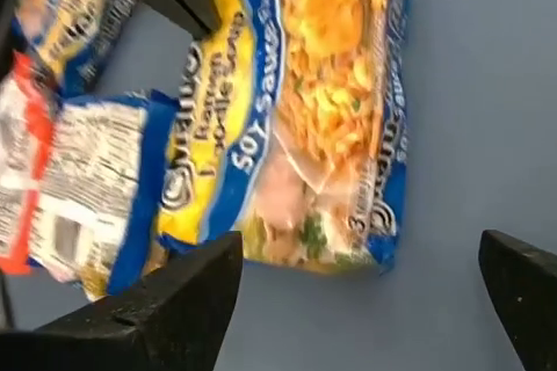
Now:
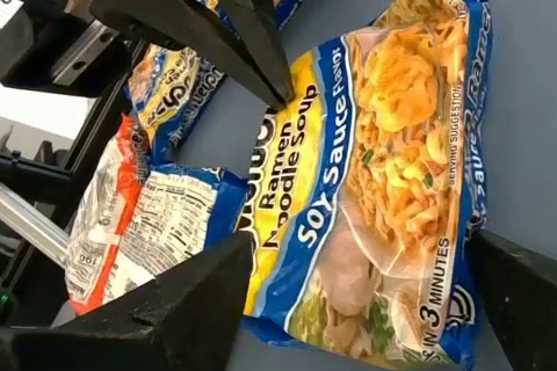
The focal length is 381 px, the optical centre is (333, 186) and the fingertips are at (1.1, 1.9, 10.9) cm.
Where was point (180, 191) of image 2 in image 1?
[103, 120]
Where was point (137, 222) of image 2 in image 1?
[56, 160]
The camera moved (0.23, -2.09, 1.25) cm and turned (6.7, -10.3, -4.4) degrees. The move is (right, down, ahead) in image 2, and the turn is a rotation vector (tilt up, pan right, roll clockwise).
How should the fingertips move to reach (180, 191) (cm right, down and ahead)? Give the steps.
Match in image 1: (103, 120)
Lens distortion: small
Corrected for the turn = (103, 120) rotated by (-6.7, 10.3, 4.4) degrees = (194, 156)
Disparity in y = 156 - 191 = -35 px
Pixels from centre = 156 - 186 = -30 px
Depth = (focal length · move down - pixels from centre · move ahead) / disparity = (381 · (-2.09) - (-30) · 1.25) / (-35) = (-796.29 - (-37.5)) / (-35) = -758.79 / (-35) = 21.7 cm
Right of the camera = (x - centre x) · depth / focal length = (180 - 333) · 21.7 / 381 = -8.7 cm
Down from the camera = (y - centre y) · depth / focal length = (191 - 186) · 21.7 / 381 = 0.3 cm
From the fingertips = (right, down, depth) - fingertips = (-8.7, 0.3, 21.7) - (1.1, 1.9, 10.9) = (-9.8, -1.6, 10.8) cm
Would the fingertips close on that exact spot? no
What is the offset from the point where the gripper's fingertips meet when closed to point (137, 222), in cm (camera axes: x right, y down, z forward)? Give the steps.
Match in image 1: (56, 160)
Lens distortion: small
Corrected for the turn = (56, 160) rotated by (-6.7, 10.3, 4.4) degrees = (151, 189)
Disparity in y = 189 - 222 = -33 px
Pixels from centre = 189 - 186 = 3 px
Depth = (focal length · move down - pixels from centre · move ahead) / disparity = (381 · (-2.09) - 3 · 1.25) / (-33) = (-796.29 - 3.75) / (-33) = -800.04 / (-33) = 24.2 cm
Right of the camera ≈ -12.6 cm
Down from the camera ≈ 2.3 cm
From the fingertips = (right, down, depth) - fingertips = (-12.6, 2.3, 24.2) - (1.1, 1.9, 10.9) = (-13.7, 0.4, 13.3) cm
Would the fingertips close on that exact spot? no
